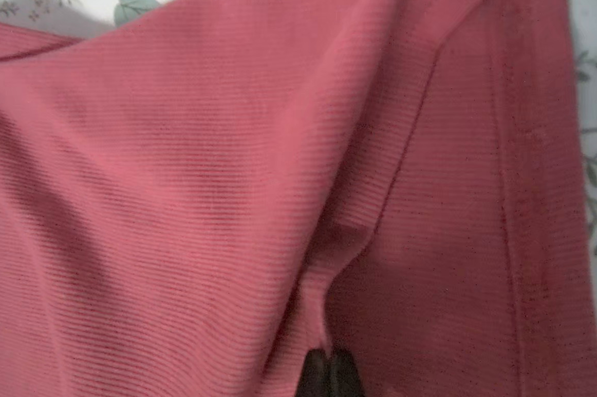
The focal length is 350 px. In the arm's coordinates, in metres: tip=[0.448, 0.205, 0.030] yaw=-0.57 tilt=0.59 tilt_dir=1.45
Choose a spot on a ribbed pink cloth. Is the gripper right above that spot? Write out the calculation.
Ribbed pink cloth: at (202, 193)
Spot straight below the gripper: (336, 354)
Error right in the picture ≈ -0.041 m
Error up in the picture ≈ 0.045 m
Picture right, in the arm's axes = (cos(yaw), sin(yaw)) = (cos(-0.57), sin(-0.57)) = (0.842, -0.540)
Picture up, in the arm's axes = (-sin(yaw), cos(yaw)) = (0.540, 0.842)
Move = error right · picture right + error up · picture up = -0.041 · (0.842, -0.540) + 0.045 · (0.540, 0.842) = (-0.010, 0.060) m
Goal = tip + move = (0.448, 0.205) + (-0.010, 0.060) = (0.438, 0.265) m
Distance to move = √((-0.010)² + 0.060²) = 0.061 m
Lined up (within 0.02 m)? 0.061 ≥ 0.02, so no
